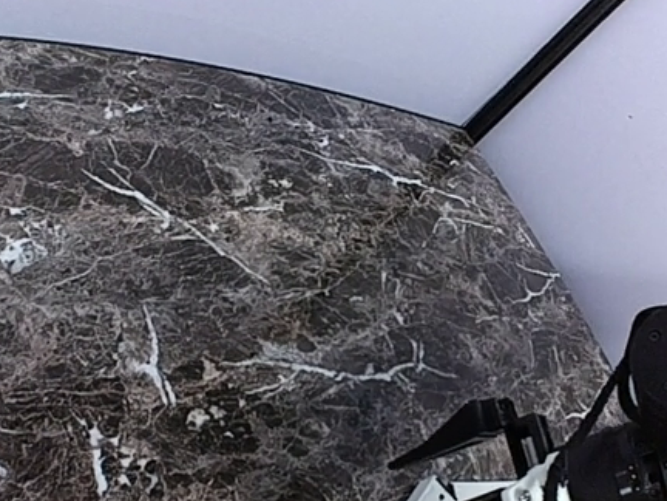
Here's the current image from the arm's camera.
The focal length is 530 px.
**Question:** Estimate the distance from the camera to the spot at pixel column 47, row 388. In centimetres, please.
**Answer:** 26.6 cm.

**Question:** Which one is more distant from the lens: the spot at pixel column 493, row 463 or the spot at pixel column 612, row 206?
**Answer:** The spot at pixel column 612, row 206.

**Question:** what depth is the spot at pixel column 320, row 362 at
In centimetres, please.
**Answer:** 39.2 cm.

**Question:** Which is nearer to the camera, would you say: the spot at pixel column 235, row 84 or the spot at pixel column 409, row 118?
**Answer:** The spot at pixel column 235, row 84.

